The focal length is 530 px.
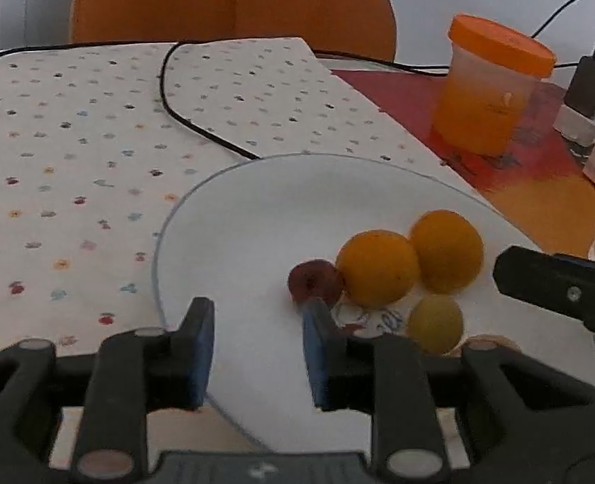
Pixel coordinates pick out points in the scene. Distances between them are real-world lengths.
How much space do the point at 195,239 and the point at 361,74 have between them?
39.7 cm

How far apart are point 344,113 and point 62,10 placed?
1.390 metres

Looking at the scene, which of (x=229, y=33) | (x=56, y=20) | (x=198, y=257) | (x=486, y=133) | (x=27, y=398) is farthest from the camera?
(x=56, y=20)

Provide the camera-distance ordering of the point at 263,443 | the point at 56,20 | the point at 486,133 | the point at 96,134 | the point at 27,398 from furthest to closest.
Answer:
1. the point at 56,20
2. the point at 486,133
3. the point at 96,134
4. the point at 263,443
5. the point at 27,398

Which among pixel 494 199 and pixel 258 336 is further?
pixel 494 199

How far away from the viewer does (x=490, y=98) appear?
432mm

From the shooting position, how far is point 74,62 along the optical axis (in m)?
0.415

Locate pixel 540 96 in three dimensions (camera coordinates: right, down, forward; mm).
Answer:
(347, -197, 672)

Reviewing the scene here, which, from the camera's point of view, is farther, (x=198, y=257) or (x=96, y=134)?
(x=96, y=134)

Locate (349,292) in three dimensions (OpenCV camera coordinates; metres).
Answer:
(0.025, 0.024, 0.248)

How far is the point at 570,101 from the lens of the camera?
1.861ft

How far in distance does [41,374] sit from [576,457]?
85mm

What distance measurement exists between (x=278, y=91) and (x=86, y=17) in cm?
27.2

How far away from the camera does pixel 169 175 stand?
0.317 metres

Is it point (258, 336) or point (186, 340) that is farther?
point (258, 336)

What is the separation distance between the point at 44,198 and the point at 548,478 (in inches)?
11.05

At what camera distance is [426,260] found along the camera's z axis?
0.854 ft

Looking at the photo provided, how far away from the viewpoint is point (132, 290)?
237 millimetres

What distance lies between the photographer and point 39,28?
142.8cm

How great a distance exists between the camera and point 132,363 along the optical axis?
90mm

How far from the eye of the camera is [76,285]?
0.230 meters

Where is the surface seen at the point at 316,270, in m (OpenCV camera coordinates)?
(0.009, 0.013, 0.239)

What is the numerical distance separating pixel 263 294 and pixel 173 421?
0.076 metres
